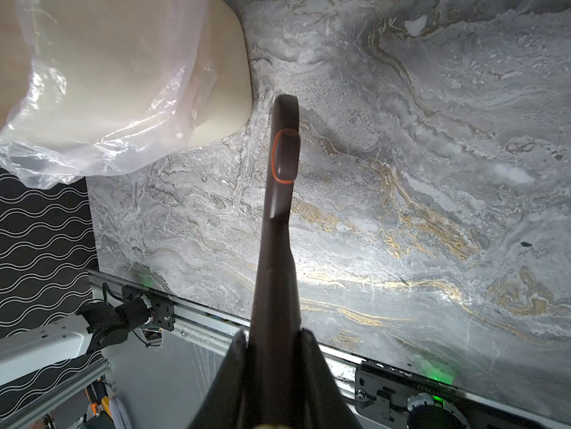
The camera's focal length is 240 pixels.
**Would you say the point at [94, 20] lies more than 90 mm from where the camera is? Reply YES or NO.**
YES

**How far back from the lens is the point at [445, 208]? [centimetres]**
around 28.4 cm

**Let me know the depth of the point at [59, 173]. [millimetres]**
around 214 mm

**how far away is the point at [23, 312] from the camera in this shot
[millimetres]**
around 596 mm

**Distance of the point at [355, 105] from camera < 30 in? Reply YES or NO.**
YES

